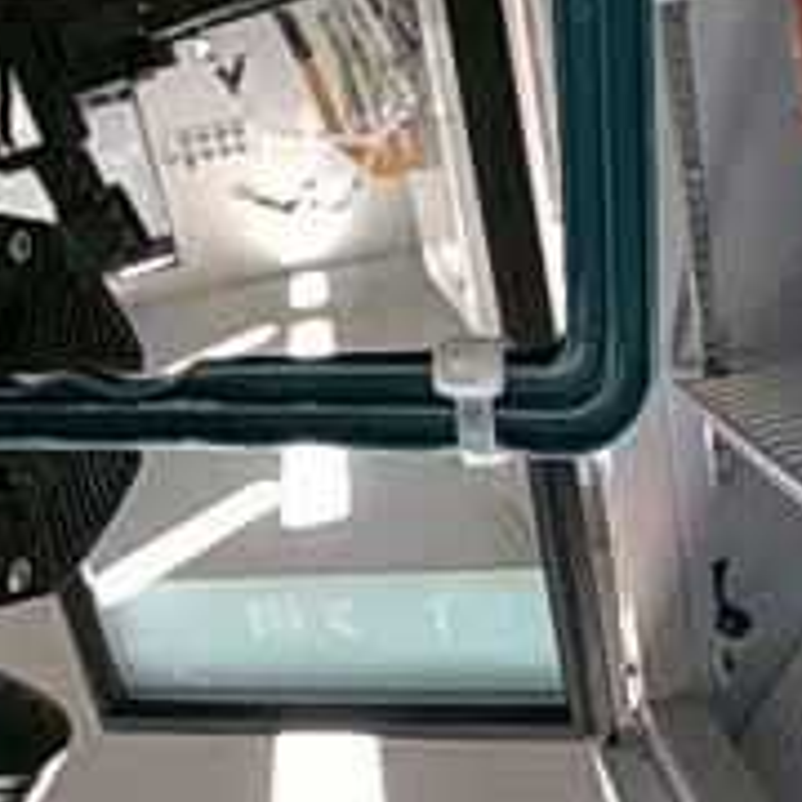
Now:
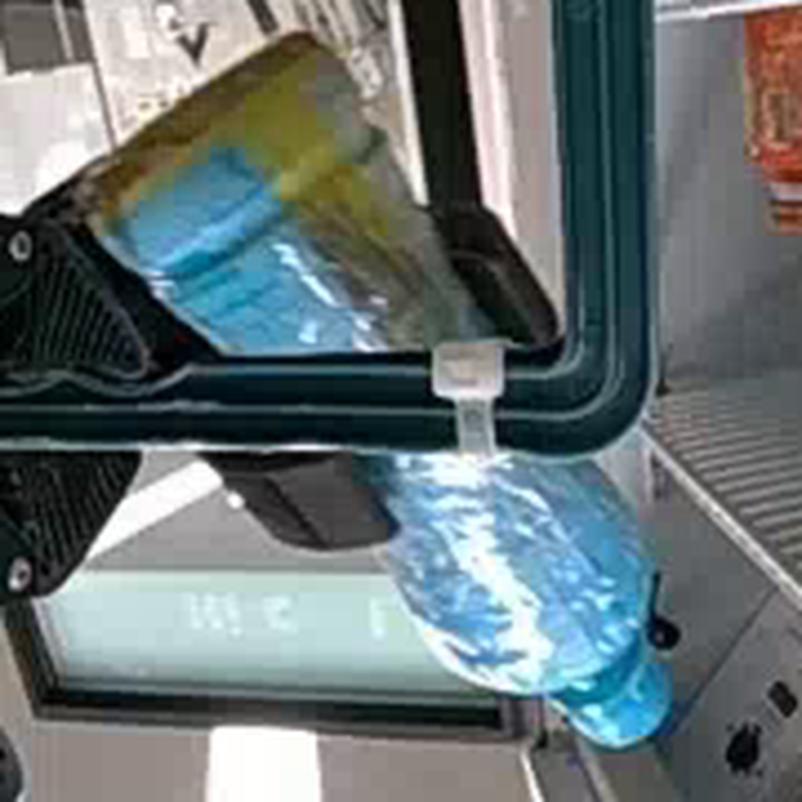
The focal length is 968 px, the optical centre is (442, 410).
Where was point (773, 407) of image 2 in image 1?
out of view
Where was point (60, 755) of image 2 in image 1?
[129, 764]
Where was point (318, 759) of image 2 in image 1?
[381, 762]
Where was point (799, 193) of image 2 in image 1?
out of view
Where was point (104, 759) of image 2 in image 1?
[174, 775]
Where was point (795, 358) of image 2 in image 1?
out of view
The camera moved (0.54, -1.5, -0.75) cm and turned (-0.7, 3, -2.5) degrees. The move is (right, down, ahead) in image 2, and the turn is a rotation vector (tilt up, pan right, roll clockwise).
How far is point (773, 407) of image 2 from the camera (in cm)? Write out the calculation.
Match in image 1: out of view, so can't triangulate
Depth by eye ≈ 70.6 cm
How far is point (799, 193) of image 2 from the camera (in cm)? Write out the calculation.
Match in image 1: out of view, so can't triangulate
Depth by eye ≈ 55.0 cm
